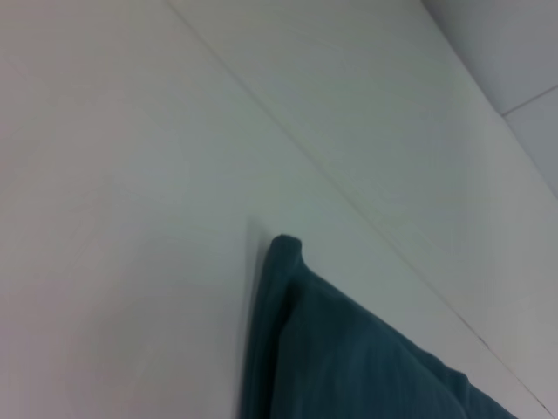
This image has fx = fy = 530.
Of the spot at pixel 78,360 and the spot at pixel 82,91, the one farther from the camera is the spot at pixel 82,91.
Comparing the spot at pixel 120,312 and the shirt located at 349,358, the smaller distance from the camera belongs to the spot at pixel 120,312.
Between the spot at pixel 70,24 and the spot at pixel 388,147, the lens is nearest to the spot at pixel 70,24.
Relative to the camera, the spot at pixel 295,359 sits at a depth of 9.0in.
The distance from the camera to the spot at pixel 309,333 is 9.3in.
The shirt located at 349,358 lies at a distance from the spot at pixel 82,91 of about 6.4in.
